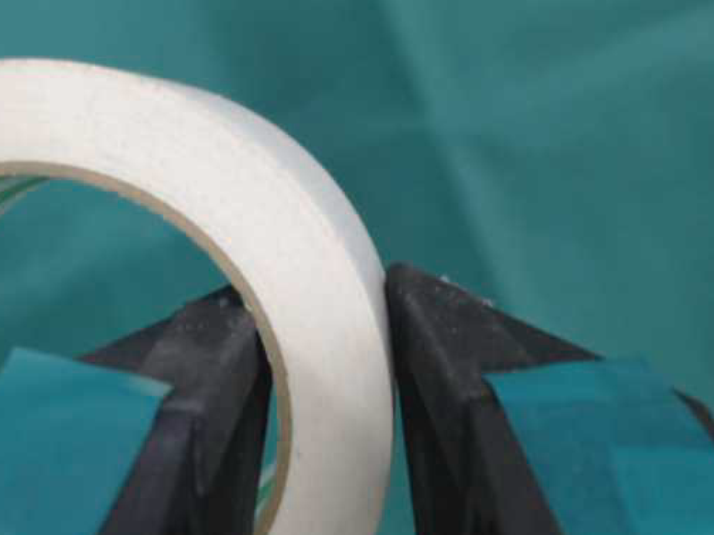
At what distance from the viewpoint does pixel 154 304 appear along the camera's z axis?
37.2cm

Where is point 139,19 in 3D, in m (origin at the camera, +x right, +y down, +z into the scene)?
(-0.091, -0.104, 0.373)

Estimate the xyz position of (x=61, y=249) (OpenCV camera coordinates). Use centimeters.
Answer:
(-12.5, -0.8, 37.7)

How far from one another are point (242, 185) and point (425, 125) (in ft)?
0.825

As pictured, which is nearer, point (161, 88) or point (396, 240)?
point (161, 88)

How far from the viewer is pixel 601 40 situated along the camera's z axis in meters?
0.352

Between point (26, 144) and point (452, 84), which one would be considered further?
point (452, 84)

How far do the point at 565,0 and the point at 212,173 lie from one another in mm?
273

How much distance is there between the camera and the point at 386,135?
363 mm

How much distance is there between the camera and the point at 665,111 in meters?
0.348

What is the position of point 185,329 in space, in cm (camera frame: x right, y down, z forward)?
(-2.1, 0.8, 11.0)

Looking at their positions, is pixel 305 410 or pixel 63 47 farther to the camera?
pixel 63 47

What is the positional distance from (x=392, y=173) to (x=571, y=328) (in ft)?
0.302

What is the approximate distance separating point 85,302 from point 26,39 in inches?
4.59

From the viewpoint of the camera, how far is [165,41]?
0.372 m

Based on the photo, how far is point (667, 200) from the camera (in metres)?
0.348

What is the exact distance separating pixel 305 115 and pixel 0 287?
15.0 centimetres

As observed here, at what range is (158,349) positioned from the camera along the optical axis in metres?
0.102

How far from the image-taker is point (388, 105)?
363 mm

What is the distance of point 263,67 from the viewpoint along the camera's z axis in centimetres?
36.8

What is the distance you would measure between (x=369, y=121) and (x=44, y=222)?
5.68 inches
